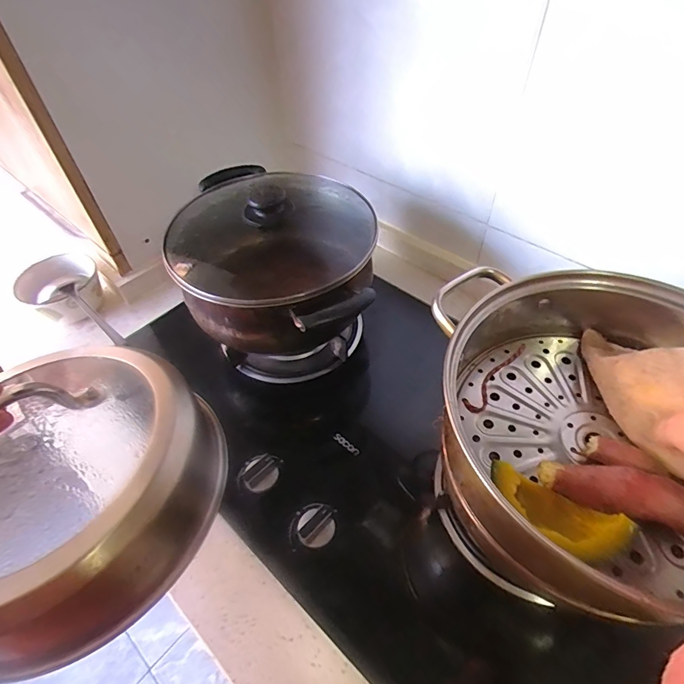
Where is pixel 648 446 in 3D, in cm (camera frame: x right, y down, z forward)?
(24.4, 8.3, 33.3)

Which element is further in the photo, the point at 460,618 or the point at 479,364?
the point at 460,618

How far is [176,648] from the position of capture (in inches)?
39.06

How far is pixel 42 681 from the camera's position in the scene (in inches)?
37.02

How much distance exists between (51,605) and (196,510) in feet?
0.351

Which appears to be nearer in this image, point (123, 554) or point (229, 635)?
point (123, 554)

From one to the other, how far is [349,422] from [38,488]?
0.482 meters

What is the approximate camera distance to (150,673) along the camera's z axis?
3.178ft

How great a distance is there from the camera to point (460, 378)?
401 mm

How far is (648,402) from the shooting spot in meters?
0.328

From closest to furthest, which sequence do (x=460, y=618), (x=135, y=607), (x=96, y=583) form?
(x=96, y=583) < (x=135, y=607) < (x=460, y=618)

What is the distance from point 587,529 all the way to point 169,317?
1.906 ft

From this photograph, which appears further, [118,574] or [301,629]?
[301,629]

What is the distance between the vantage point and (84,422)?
0.316 meters

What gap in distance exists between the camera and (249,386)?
0.660 meters

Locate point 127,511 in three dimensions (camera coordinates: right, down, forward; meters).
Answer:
(-0.143, 0.113, 0.279)

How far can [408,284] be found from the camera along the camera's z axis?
29.11 inches

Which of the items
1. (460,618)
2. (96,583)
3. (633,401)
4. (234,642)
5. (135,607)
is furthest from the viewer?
(460,618)

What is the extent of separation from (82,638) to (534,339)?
17.58 inches

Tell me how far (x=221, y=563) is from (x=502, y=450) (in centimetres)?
31.0

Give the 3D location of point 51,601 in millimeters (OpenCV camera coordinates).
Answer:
(-176, 157, 253)

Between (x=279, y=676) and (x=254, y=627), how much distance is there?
46 mm

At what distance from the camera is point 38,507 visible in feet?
0.917
